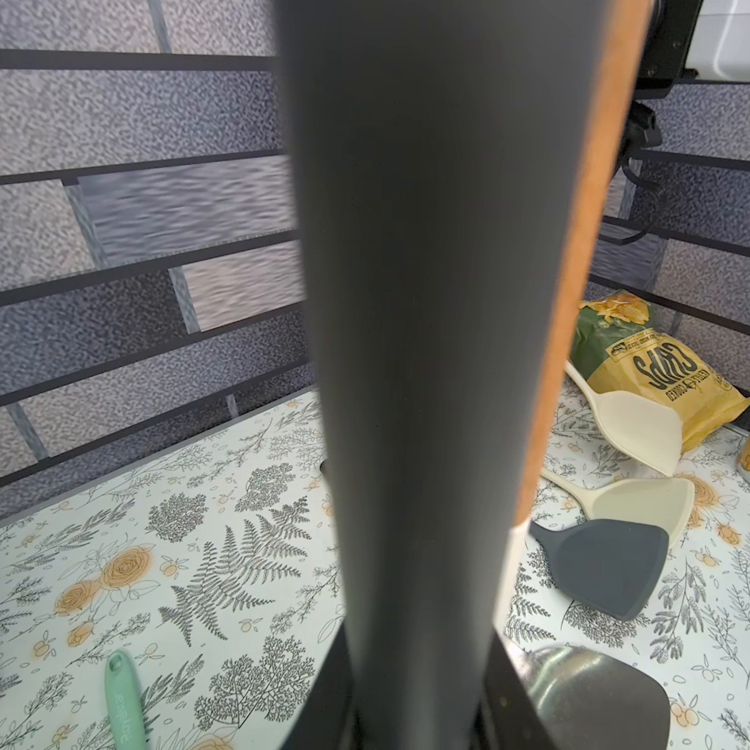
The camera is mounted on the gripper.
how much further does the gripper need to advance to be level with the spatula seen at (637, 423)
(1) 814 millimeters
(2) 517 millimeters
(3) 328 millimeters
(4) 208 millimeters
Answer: (3)
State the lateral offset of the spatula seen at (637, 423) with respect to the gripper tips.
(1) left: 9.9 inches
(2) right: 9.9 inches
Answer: (2)
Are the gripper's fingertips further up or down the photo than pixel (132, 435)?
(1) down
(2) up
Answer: (1)
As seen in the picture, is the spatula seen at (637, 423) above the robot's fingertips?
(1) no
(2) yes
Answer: (2)
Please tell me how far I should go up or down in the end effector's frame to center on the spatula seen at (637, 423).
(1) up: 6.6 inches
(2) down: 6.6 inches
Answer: (2)
